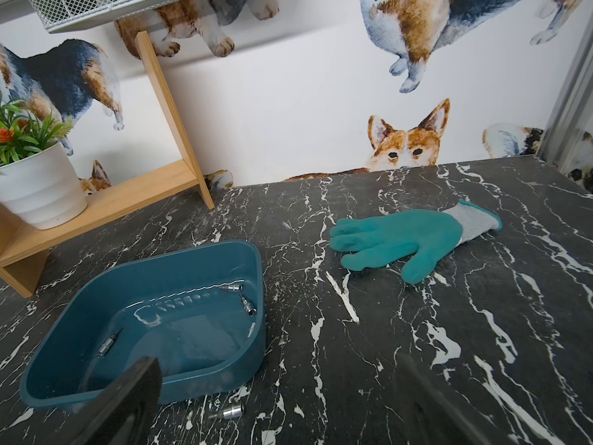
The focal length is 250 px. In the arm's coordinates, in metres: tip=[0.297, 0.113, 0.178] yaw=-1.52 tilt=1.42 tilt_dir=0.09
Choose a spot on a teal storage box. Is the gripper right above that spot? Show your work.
Teal storage box: at (184, 322)
Where the gripper would land: below the picture
Gap right in the picture: about -0.165 m
Gap up in the picture: about 0.153 m
Picture right, in the arm's axes = (cos(yaw), sin(yaw)) = (cos(-1.52), sin(-1.52)) = (0.051, -0.999)
Picture up, in the arm's axes = (-sin(yaw), cos(yaw)) = (0.999, 0.051)
Move = gap right * picture right + gap up * picture up = -0.165 * (0.051, -0.999) + 0.153 * (0.999, 0.051) = (0.144, 0.173) m
Target = tip + move = (0.297, 0.113) + (0.144, 0.173) = (0.441, 0.286) m
Distance to move = sqrt(0.144^2 + 0.173^2) = 0.225 m
Lined up (within 0.02 m)? 0.225 >= 0.02, so no
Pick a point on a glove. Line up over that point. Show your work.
Glove: at (426, 234)
Where the gripper would land: below the picture
Gap right in the picture: about 0.172 m
Gap up in the picture: about 0.224 m
Picture right, in the arm's axes = (cos(yaw), sin(yaw)) = (cos(-1.52), sin(-1.52)) = (0.051, -0.999)
Picture up, in the arm's axes = (-sin(yaw), cos(yaw)) = (0.999, 0.051)
Move = gap right * picture right + gap up * picture up = 0.172 * (0.051, -0.999) + 0.224 * (0.999, 0.051) = (0.233, -0.160) m
Target = tip + move = (0.297, 0.113) + (0.233, -0.160) = (0.530, -0.047) m
Distance to move = sqrt(0.233^2 + (-0.160)^2) = 0.283 m
Already lined up (within 0.02 m)? 0.283 >= 0.02, so no
